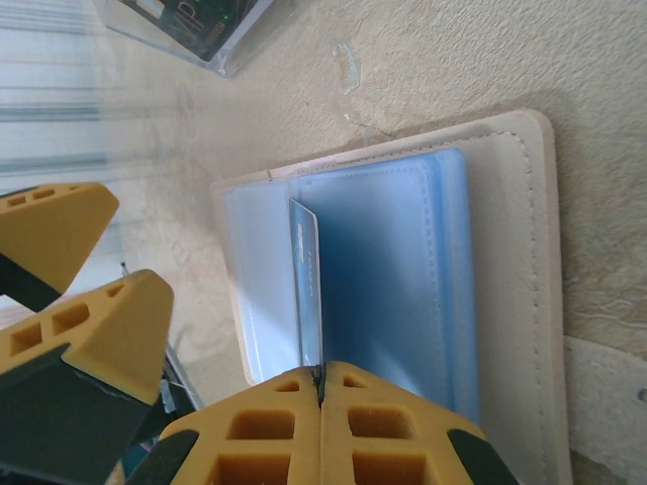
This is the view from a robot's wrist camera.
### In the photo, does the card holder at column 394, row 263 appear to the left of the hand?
No

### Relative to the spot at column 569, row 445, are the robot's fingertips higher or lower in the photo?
Higher

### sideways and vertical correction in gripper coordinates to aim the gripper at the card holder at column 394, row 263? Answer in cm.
Right: 1.8 cm and up: 2.2 cm

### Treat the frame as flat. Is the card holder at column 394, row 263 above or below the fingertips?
Above

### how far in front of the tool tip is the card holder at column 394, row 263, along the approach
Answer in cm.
1.9 cm

